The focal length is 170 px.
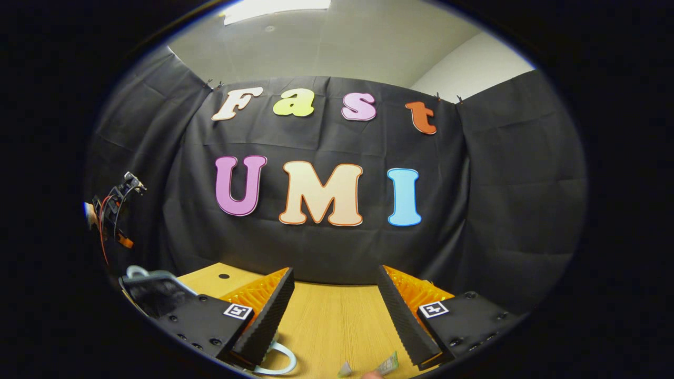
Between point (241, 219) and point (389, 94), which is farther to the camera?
point (389, 94)

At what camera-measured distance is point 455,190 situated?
2.658ft

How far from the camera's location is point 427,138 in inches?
33.16

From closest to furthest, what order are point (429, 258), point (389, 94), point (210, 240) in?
point (210, 240) → point (429, 258) → point (389, 94)

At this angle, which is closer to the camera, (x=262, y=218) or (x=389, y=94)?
(x=262, y=218)

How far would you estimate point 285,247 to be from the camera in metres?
0.688

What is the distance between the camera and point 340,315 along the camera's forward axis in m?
0.456

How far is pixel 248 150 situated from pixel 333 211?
1.765 feet

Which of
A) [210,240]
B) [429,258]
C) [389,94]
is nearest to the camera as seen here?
[210,240]

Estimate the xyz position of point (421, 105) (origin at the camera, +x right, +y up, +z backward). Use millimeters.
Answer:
(563, 677, -882)

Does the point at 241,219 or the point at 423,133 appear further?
the point at 423,133

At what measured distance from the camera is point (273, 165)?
0.725m

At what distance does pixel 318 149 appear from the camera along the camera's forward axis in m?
0.764

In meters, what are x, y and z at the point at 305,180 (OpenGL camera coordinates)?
(-0.142, 0.067, -0.730)

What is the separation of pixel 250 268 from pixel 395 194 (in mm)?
819

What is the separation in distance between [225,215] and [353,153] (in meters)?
0.706

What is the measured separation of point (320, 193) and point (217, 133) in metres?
0.728

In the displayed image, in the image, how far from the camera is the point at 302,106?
798 millimetres

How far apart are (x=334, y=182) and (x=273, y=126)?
18.47 inches

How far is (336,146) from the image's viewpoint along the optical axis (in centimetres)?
77.7

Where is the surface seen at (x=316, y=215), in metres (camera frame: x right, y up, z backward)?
(-0.093, -0.102, -0.715)

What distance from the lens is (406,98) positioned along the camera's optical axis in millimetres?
879

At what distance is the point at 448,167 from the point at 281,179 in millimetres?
903
